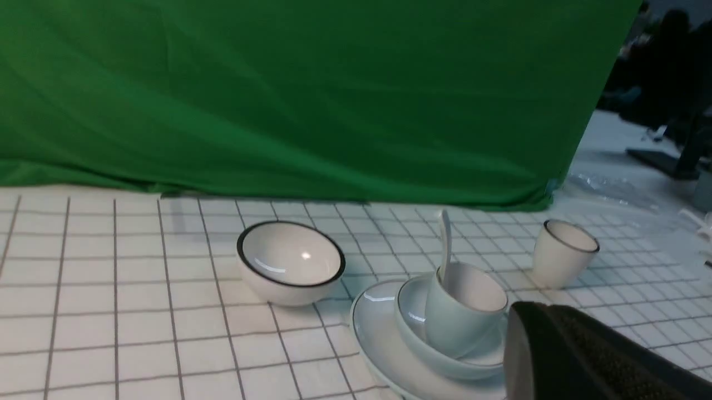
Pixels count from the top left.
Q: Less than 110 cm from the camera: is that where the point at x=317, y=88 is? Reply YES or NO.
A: YES
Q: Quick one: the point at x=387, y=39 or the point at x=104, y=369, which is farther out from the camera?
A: Looks like the point at x=387, y=39.
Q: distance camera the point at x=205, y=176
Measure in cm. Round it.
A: The depth is 65 cm.
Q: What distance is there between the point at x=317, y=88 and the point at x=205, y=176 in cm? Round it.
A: About 19 cm.
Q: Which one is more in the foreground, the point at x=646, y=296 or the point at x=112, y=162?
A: The closer one is the point at x=112, y=162.
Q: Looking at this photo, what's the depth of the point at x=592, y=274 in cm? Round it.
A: About 78 cm from the camera.
